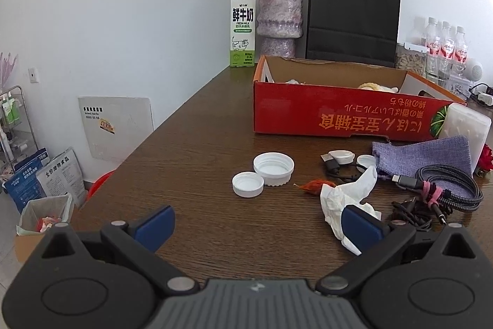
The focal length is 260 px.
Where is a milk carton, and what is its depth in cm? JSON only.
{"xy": [242, 28], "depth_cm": 70.5}
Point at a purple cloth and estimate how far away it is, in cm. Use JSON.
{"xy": [404, 160], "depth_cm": 29.4}
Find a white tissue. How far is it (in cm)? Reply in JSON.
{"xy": [335, 198], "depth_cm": 20.4}
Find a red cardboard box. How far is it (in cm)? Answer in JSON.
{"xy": [327, 104], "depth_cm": 32.5}
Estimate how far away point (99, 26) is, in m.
0.846
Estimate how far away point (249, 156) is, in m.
0.311
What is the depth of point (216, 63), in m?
0.867
